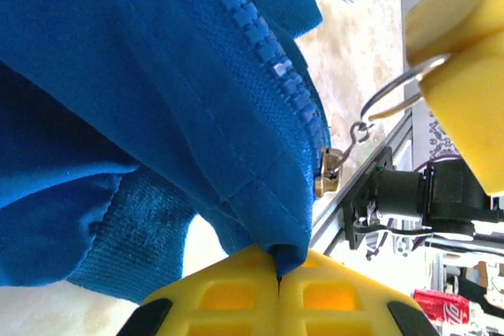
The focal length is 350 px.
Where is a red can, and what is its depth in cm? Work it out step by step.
Position in the image: (443, 308)
Endpoints: (439, 322), (443, 292)
Span in the image = √((443 - 439)² + (322 - 292)²) = 30 px
Real span ≈ 6.1 cm
Depth = focal length · real span / span in the image = 350 · 6.1 / 30 = 71.2 cm
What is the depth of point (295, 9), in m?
0.216
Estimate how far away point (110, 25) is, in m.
0.076
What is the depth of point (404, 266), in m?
0.702
